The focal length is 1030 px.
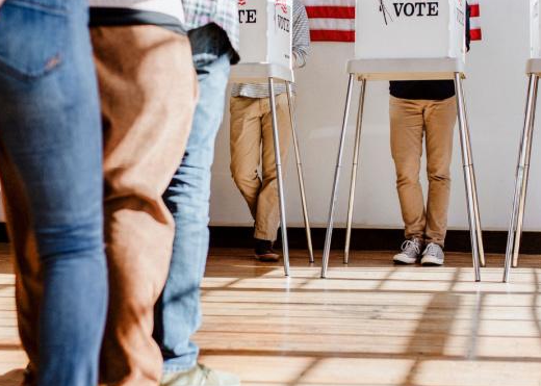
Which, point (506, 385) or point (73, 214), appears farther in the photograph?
point (506, 385)

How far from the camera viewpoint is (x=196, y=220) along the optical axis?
193cm

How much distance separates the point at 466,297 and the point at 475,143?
1.98 m

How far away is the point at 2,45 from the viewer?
118cm

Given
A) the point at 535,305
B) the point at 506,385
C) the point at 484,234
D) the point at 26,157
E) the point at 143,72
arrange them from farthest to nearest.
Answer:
the point at 484,234
the point at 535,305
the point at 506,385
the point at 143,72
the point at 26,157

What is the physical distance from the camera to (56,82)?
1213 mm

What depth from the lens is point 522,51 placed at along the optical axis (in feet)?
16.9

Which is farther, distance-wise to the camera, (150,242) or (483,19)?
(483,19)

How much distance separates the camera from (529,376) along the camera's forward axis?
2.18 m

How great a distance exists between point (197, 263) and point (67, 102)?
771 mm

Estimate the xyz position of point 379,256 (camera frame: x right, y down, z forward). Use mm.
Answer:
(513, 299, 4925)

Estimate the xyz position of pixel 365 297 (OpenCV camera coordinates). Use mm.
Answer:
(305, 334, 3349)

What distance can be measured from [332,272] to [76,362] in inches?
114

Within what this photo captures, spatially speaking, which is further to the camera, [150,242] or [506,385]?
[506,385]

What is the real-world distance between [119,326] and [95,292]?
9.9 inches

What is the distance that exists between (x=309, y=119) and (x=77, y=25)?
414 centimetres

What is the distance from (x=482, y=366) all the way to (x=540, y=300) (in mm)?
1102

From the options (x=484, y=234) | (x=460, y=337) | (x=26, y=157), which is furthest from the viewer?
(x=484, y=234)

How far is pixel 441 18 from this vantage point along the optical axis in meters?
3.65

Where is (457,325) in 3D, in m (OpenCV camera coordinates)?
(0.50, 0.35, 2.80)

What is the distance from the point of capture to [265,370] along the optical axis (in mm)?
2213

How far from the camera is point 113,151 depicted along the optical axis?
154 centimetres

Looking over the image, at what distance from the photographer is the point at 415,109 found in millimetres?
4657
